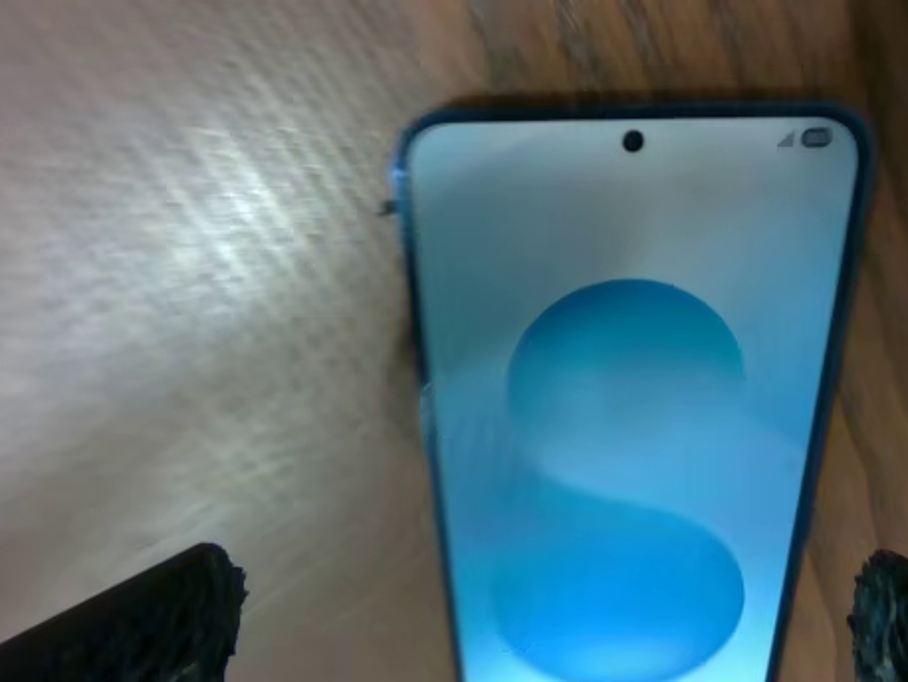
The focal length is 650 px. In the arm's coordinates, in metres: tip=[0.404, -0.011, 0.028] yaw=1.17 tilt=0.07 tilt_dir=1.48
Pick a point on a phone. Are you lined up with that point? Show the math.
Phone: pixel (633, 236)
Going straight down, the gripper lands at: (536, 460)
Error right in the image ≈ 0.016 m
Error up in the image ≈ 0.044 m
Image right, in the arm's axes = (cos(yaw), sin(yaw)) = (cos(1.17), sin(1.17)) = (0.390, 0.921)
Image up, in the arm's axes = (-sin(yaw), cos(yaw)) = (-0.921, 0.390)
Move = error right × image right + error up × image up = 0.016 × (0.390, 0.921) + 0.044 × (-0.921, 0.390) = (-0.034, 0.032) m
Target = tip + move = (0.404, -0.011) + (-0.034, 0.032) = (0.370, 0.021) m
Length of the move = √((-0.034)² + 0.032²) = 0.047 m
Lined up (within 0.02 m)? 0.047 ≥ 0.02, so no
